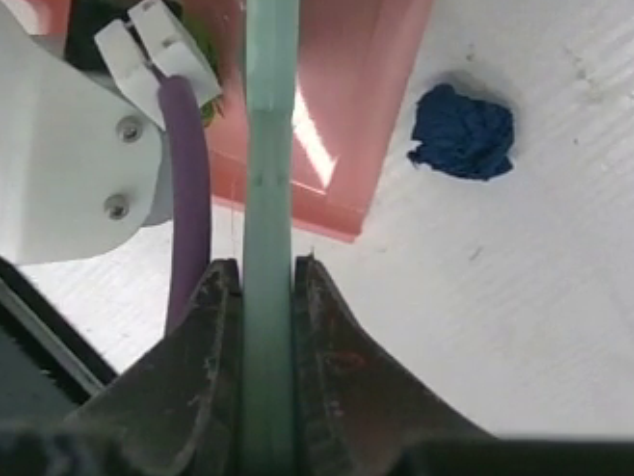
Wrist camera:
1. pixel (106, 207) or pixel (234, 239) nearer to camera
pixel (106, 207)
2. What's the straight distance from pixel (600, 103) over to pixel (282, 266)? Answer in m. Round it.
0.19
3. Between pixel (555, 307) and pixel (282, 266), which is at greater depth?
pixel (555, 307)
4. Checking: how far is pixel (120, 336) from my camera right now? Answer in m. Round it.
0.37
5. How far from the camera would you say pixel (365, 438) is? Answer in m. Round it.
0.07
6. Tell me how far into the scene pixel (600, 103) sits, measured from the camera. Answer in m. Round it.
0.27
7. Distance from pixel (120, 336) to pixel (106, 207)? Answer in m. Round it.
0.19
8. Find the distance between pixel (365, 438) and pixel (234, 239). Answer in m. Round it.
0.26
